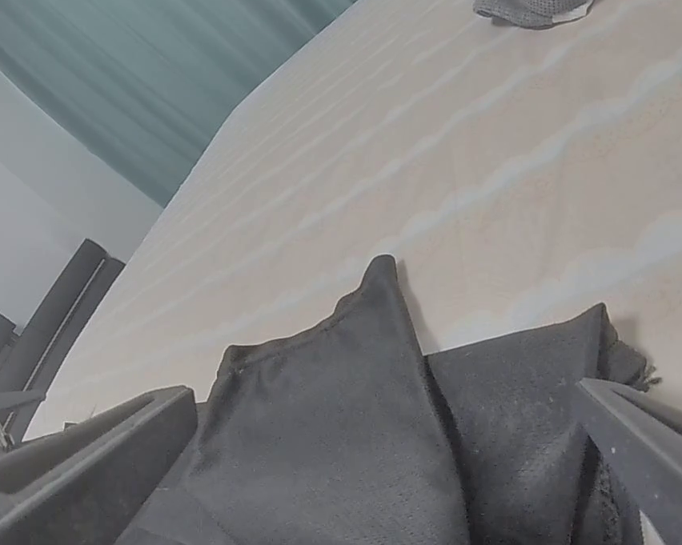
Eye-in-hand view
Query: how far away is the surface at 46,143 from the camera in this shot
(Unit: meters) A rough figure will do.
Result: approximately 2.1 meters
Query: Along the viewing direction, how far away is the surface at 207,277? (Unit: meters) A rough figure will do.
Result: approximately 0.4 meters
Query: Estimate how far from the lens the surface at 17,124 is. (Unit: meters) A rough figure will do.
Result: approximately 2.0 meters
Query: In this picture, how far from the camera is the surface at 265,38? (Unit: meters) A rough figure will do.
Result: approximately 1.5 meters
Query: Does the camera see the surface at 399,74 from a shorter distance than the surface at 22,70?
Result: yes
